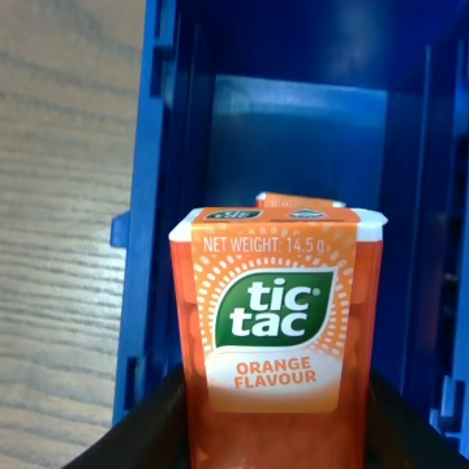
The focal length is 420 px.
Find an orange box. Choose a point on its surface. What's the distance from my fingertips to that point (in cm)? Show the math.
Where the fingertips would meet: at (270, 391), depth ≈ 9.7 cm
Orange box: at (275, 266), depth ≈ 7.3 cm
Forward = object depth - fingertip depth = 7.3 - 9.7 = -2.4 cm
Right of the fingertips ≈ 0.1 cm
Down from the fingertips ≈ -3.0 cm
Straight-line distance = sqrt(forward^2 + right^2 + down^2) = sqrt((-2.4)^2 + 0.1^2 + (-3.0)^2) = 3.8 cm
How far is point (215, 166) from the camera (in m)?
0.195
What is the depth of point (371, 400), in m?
0.080
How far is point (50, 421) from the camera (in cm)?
19.8
